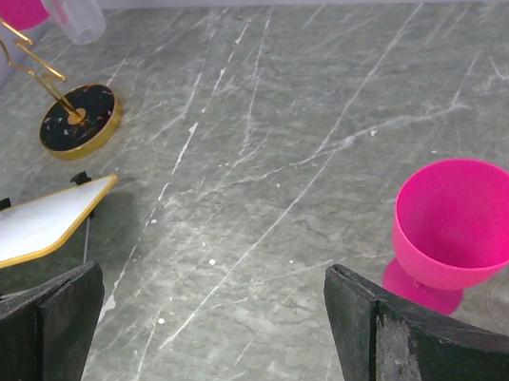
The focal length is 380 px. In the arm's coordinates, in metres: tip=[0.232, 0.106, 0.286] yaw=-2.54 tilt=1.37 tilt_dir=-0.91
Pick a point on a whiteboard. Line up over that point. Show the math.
Whiteboard: at (18, 234)
Spot straight below the gripper: (304, 358)
Gap right in the picture ≈ -0.313 m
Gap up in the picture ≈ 0.138 m
Picture right, in the arm's axes = (cos(yaw), sin(yaw)) = (cos(-2.54), sin(-2.54)) = (-0.824, -0.566)
Picture up, in the arm's axes = (-sin(yaw), cos(yaw)) = (0.566, -0.824)
Move = gap right * picture right + gap up * picture up = -0.313 * (-0.824, -0.566) + 0.138 * (0.566, -0.824) = (0.336, 0.063) m
New position = tip + move = (0.232, 0.106) + (0.336, 0.063) = (0.568, 0.169) m
Length of the move = sqrt(0.336^2 + 0.063^2) = 0.342 m
Lined up already (within 0.02 m)? 0.342 >= 0.02, so no
